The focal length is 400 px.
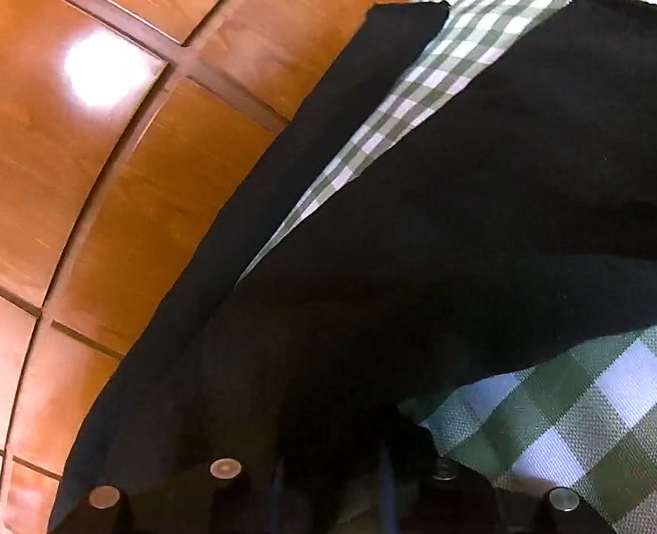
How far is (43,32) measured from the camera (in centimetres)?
30.7

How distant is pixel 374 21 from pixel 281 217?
7.85 inches

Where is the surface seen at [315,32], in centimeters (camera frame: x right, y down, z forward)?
(-1.6, -26.9, 40.3)

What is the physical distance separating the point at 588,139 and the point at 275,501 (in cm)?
12.6

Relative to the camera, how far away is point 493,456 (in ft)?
0.276

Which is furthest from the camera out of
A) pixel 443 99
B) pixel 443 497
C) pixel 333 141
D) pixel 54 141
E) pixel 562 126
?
pixel 54 141

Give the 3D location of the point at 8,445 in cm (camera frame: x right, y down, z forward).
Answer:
(-61.5, 33.2, 52.4)

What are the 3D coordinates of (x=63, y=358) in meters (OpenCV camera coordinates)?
(-0.395, 0.131, 0.491)

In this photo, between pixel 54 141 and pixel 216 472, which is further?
pixel 54 141

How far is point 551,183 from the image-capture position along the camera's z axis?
10.0 cm

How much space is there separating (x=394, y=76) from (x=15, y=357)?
0.627 metres

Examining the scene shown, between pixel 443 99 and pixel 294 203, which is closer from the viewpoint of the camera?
pixel 443 99

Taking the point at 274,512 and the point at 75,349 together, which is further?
the point at 75,349

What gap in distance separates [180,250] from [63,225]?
0.158 metres

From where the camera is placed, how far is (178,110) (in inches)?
15.89

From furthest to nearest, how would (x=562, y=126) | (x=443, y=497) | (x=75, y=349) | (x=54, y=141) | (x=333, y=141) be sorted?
(x=75, y=349)
(x=54, y=141)
(x=333, y=141)
(x=562, y=126)
(x=443, y=497)

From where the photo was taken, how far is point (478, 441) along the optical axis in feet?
0.294

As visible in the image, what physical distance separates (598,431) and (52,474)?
881 mm

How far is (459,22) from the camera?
237mm

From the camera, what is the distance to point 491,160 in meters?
0.122

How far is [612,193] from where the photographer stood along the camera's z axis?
0.084m

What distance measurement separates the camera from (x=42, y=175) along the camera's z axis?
1.253ft

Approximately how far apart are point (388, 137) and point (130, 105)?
319 mm
